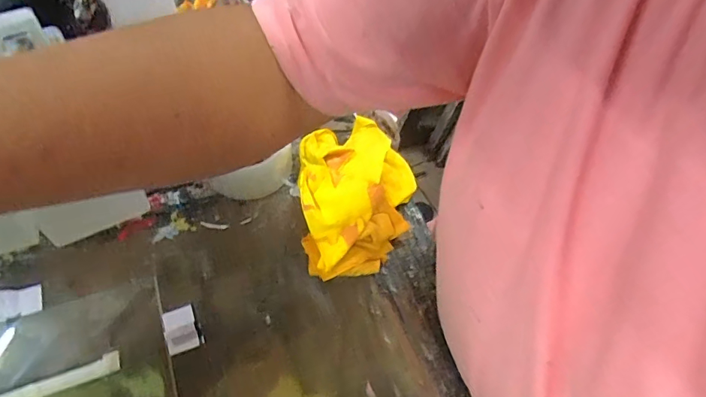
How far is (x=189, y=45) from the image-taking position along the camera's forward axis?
23.7 cm

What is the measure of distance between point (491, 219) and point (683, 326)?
0.364ft

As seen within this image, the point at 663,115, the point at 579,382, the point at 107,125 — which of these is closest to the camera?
the point at 663,115

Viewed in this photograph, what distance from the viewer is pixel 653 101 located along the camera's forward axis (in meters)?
0.199

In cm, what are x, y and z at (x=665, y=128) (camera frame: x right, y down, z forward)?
(13.5, -3.0, 19.6)

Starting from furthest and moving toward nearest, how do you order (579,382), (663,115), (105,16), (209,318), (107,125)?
(209,318) > (105,16) > (579,382) > (107,125) > (663,115)

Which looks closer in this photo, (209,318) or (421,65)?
(421,65)

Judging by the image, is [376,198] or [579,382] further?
[376,198]

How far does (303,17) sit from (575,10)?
0.144 metres

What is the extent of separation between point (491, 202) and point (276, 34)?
164mm

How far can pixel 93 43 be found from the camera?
0.202 m

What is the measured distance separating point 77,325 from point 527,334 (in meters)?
0.400

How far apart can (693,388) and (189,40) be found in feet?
0.951

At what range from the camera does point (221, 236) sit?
47.8 cm

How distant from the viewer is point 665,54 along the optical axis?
0.193 metres

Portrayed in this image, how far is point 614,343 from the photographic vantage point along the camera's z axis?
0.227 m

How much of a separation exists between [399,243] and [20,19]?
36.6 centimetres

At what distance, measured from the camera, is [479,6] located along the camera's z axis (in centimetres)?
24.5

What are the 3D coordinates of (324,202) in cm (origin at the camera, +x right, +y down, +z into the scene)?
(-3.0, 0.4, 46.6)

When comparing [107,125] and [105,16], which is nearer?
[107,125]

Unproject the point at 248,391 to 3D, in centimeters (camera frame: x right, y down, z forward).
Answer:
(-12.0, 22.2, 52.3)

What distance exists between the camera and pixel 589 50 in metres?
0.218

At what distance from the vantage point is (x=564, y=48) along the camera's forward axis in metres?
0.227
